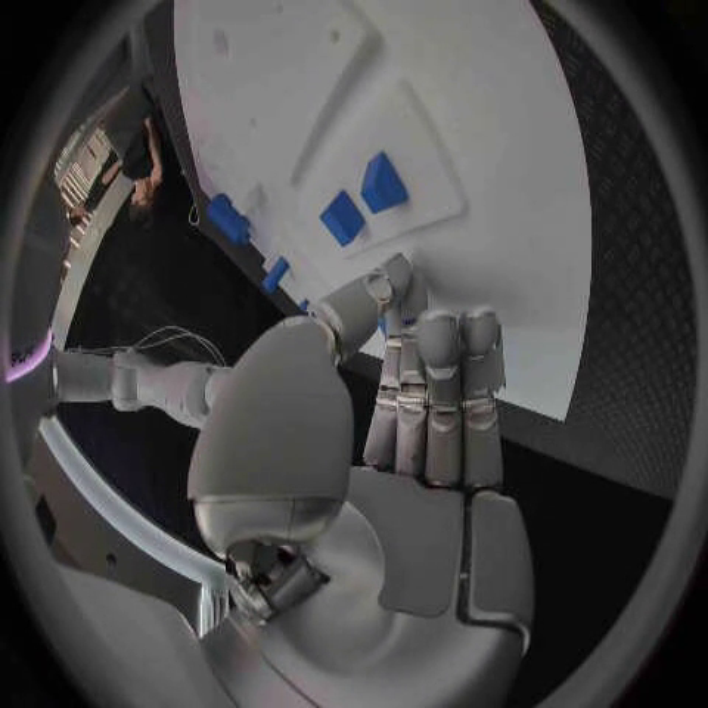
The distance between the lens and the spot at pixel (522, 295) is 0.086 m.
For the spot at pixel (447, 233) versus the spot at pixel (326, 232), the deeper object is the spot at pixel (326, 232).
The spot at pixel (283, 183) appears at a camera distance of 0.134 m.
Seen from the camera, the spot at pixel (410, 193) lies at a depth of 0.081 m.
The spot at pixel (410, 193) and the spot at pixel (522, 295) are 0.075 m apart.
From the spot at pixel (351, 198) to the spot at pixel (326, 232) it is 0.053 m.
